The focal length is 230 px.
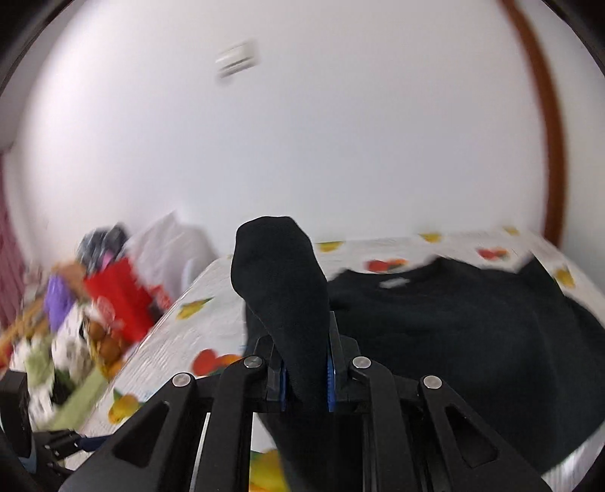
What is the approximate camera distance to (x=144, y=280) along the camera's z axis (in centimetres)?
54.5

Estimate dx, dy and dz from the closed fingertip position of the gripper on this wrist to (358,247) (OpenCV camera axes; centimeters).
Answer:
(11.6, -5.9, 39.9)

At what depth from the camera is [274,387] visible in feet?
0.226

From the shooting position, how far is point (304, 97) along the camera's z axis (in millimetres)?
438

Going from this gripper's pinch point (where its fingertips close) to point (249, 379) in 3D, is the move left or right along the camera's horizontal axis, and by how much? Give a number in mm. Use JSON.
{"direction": "left", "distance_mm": 20}

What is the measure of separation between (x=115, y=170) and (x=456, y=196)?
1066 mm

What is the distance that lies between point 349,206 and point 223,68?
1.591 ft

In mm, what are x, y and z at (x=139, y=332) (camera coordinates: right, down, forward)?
(-511, 229, 556)

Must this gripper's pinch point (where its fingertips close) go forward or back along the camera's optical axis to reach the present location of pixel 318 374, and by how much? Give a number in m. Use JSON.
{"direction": "back", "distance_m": 0.050}

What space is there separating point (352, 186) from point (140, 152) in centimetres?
65.4

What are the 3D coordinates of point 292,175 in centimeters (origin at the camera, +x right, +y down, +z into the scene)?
(-3.6, -19.3, 52.7)

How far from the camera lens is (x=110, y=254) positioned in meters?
0.556

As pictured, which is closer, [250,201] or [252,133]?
[252,133]

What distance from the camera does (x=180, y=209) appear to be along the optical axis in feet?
2.015

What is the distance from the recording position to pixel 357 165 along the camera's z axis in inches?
19.38

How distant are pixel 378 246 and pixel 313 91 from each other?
383 millimetres

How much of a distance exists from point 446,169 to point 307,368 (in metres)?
0.554

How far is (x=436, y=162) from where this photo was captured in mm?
453

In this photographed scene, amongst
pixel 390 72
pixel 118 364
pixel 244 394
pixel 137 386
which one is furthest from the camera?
pixel 118 364

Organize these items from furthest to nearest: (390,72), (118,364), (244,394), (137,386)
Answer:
1. (118,364)
2. (390,72)
3. (137,386)
4. (244,394)

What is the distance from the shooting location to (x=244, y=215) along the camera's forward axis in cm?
59.1

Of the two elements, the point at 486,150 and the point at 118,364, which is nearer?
the point at 486,150

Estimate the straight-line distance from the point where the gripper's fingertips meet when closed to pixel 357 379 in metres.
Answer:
0.061

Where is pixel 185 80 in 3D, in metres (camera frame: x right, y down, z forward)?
(-0.331, -0.482, 0.439)

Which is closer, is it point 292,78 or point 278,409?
point 278,409

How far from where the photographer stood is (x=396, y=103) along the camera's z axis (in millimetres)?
410

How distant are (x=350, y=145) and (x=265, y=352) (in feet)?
1.627
